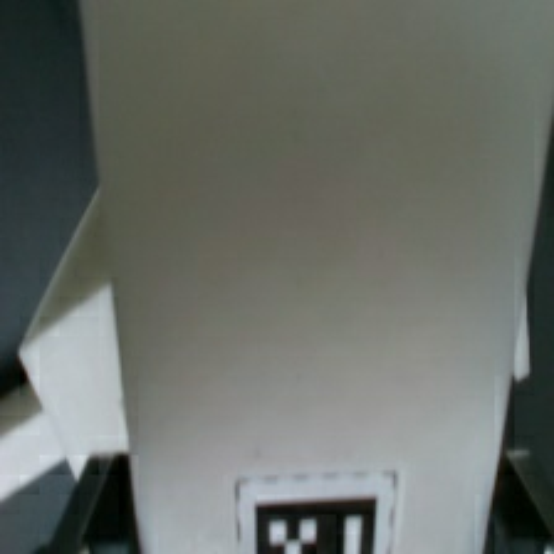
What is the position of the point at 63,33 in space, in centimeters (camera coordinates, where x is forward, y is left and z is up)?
(19.7, 11.0, 6.8)

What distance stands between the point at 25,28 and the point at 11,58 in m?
0.01

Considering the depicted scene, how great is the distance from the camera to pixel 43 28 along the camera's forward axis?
19.6cm

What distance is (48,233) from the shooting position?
221 millimetres

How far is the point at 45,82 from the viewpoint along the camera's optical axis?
0.20 metres

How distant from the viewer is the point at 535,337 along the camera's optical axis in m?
0.27

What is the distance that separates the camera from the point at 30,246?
0.22 m

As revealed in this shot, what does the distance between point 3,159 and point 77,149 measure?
0.128ft

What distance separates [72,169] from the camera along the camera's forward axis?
0.21 meters

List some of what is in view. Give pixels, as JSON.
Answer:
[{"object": "tag", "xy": [322, 515]}]

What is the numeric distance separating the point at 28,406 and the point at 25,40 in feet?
0.39

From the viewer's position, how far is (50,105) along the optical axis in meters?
0.20

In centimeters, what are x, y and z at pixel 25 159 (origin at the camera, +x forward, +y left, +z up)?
(21.0, 13.7, 3.4)

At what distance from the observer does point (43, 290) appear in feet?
0.75
